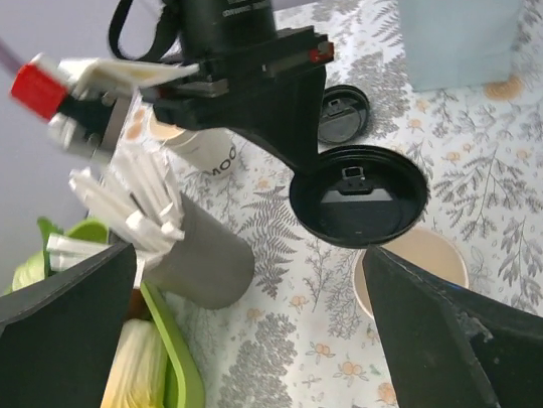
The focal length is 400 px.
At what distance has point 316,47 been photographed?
223 mm

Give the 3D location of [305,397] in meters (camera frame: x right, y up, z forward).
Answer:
(0.035, -0.204, 0.415)

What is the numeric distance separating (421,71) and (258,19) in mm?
356

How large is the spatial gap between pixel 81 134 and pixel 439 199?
1.289ft

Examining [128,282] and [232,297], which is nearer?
[128,282]

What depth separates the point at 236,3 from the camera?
0.194 m

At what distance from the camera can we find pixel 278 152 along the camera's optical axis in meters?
0.257

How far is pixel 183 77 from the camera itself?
19.4cm

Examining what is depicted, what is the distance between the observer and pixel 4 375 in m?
0.071

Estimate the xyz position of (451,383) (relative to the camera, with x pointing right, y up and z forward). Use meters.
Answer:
(0.039, -0.039, 0.087)

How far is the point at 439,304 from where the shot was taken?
93 mm

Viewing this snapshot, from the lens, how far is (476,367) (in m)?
0.078

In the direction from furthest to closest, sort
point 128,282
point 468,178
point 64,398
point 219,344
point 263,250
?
point 263,250
point 219,344
point 468,178
point 128,282
point 64,398

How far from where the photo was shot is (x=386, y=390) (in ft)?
1.274

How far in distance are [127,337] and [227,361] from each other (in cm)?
12.1

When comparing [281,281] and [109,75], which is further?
[281,281]

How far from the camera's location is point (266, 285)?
492mm

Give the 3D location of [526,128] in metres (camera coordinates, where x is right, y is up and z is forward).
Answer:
(0.283, 0.084, 0.448)

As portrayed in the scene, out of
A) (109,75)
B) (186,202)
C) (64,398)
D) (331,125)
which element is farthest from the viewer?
(331,125)

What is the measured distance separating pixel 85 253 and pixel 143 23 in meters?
0.642

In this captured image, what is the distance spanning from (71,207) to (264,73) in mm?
610

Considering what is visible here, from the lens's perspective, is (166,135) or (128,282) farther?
(166,135)

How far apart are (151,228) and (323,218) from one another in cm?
15.5
